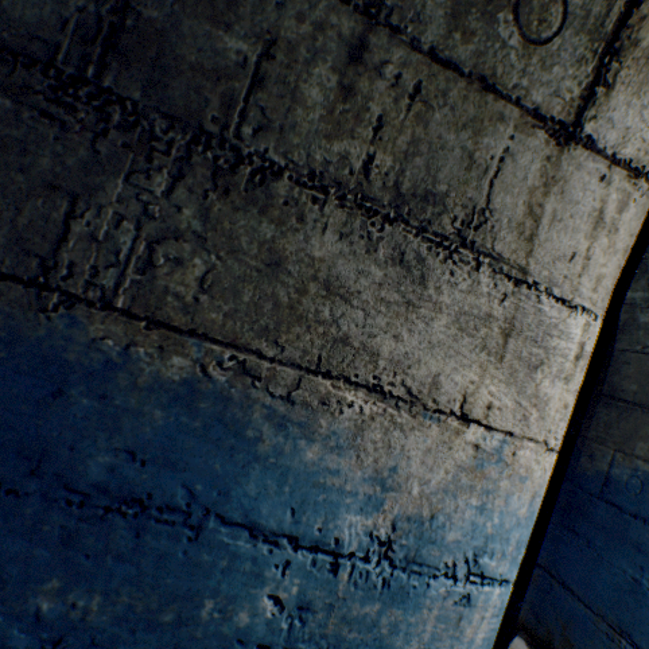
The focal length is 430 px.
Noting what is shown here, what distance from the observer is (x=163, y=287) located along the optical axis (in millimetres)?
779

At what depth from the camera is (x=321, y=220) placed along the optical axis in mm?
836

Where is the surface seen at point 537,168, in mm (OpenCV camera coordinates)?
(463, -336, 926)

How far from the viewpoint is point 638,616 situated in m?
2.32

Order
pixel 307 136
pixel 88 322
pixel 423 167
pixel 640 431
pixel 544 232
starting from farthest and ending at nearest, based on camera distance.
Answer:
pixel 640 431 → pixel 544 232 → pixel 423 167 → pixel 307 136 → pixel 88 322

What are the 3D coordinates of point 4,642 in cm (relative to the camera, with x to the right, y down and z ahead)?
(-55, 55, 75)

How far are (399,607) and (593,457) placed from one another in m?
2.63

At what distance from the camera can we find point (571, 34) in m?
0.88

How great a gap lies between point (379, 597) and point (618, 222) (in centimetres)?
100

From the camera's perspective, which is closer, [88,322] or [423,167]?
[88,322]

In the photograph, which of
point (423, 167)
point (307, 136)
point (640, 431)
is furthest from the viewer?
point (640, 431)

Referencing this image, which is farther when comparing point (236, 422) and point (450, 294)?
point (450, 294)

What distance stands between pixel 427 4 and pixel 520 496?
1.05 m

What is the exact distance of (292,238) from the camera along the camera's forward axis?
2.71 feet

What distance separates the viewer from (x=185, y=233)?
0.78 metres

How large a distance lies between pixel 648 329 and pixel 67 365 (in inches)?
130

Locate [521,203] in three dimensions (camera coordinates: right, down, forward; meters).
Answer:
(0.43, -0.26, 0.93)

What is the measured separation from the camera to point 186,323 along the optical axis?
2.59 ft

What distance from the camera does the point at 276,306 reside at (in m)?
0.83

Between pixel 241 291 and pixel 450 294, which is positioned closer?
pixel 241 291

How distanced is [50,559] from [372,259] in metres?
0.80

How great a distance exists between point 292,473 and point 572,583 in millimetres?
2889

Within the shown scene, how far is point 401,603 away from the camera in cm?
92
